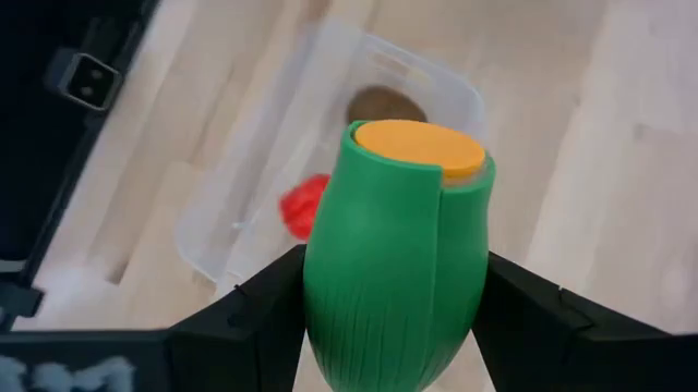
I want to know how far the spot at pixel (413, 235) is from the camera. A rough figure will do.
Estimated at 3 inches.
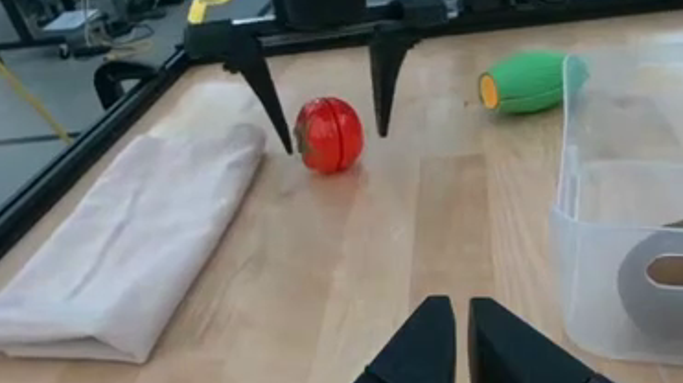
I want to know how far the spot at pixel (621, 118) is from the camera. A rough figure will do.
Estimated at 16 inches.
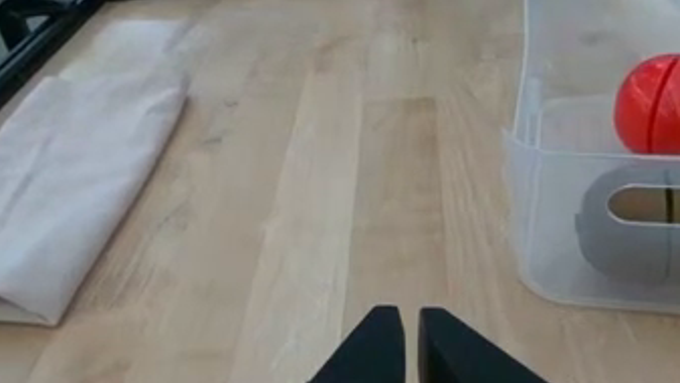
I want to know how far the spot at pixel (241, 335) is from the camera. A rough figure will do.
Estimated at 11 inches.
